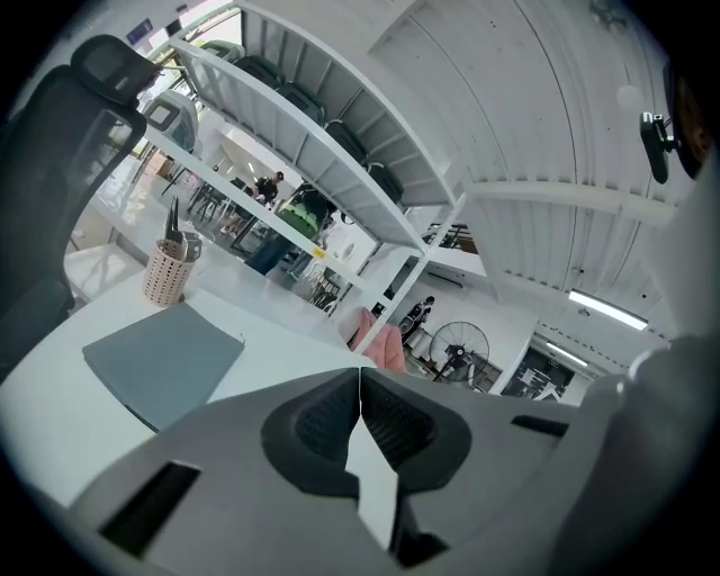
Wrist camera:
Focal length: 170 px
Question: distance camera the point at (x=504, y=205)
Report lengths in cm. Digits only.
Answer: 185.5

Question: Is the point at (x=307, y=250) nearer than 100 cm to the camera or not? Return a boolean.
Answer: True

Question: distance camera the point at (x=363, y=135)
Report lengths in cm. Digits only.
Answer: 104.1

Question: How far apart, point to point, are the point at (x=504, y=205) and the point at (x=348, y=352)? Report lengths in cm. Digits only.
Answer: 281.4

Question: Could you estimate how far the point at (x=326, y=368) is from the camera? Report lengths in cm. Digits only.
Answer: 47.7

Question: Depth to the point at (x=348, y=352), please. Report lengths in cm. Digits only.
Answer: 69.2

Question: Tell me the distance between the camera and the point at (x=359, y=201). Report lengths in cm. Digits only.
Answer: 111.3

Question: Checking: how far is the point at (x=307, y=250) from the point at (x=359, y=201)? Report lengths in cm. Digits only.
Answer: 59.8

